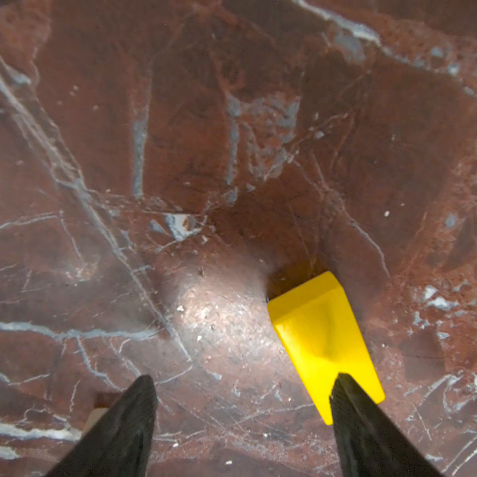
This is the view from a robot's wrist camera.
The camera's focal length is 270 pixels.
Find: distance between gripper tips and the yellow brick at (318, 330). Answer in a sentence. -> The distance from the fingertips to the yellow brick at (318, 330) is 3.3 cm.
